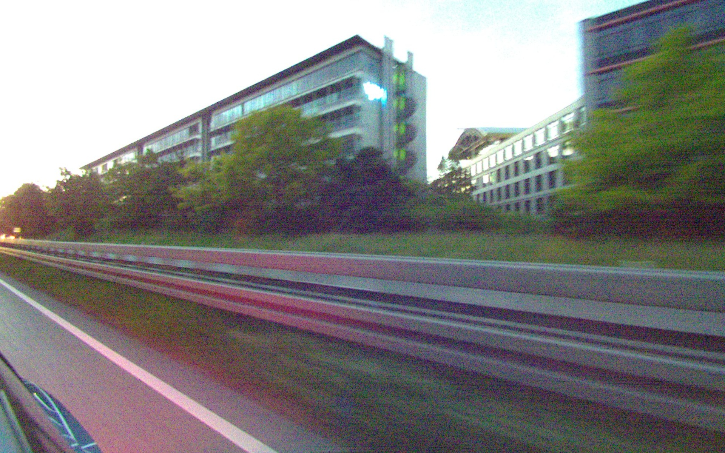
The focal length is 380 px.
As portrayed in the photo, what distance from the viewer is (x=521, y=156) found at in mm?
61942

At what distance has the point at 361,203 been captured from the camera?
29.2 meters

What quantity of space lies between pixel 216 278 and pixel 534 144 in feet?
188

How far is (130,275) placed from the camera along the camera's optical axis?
6991 millimetres

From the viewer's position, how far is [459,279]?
43.8 ft

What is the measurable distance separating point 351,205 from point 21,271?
873 inches

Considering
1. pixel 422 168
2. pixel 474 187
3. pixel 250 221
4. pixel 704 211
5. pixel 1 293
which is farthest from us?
pixel 474 187

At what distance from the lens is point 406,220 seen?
97.3ft

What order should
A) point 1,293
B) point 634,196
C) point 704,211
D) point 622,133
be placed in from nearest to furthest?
point 1,293 < point 634,196 < point 622,133 < point 704,211

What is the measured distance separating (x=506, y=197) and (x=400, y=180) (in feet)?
146

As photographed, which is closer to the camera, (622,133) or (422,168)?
(622,133)

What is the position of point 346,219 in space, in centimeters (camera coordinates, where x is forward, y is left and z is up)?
(3049, 87, 45)

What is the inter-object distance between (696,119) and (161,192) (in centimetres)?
5108

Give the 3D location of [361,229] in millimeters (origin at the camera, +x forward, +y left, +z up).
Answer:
(30012, -384, -337)

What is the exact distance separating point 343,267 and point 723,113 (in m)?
16.0

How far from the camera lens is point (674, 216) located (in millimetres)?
18824

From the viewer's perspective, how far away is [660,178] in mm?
17525

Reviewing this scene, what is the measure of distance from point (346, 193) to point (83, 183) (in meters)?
51.8

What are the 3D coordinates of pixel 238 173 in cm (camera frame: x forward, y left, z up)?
(3289, 1037, 443)

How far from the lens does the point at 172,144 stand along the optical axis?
7941 cm

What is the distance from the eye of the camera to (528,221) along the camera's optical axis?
86.3 feet

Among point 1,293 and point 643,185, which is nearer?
point 1,293

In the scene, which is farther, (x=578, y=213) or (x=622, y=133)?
(x=578, y=213)
